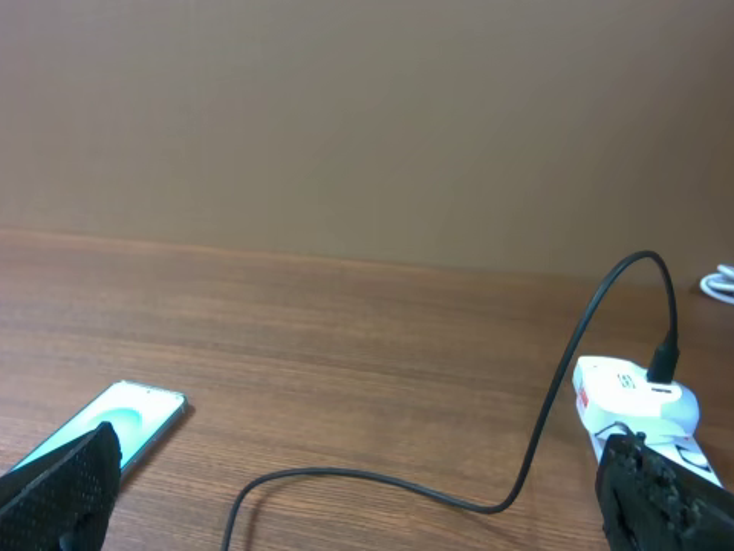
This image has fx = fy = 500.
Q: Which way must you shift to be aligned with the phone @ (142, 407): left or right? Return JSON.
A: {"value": "left"}
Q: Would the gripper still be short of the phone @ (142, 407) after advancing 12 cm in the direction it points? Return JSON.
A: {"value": true}
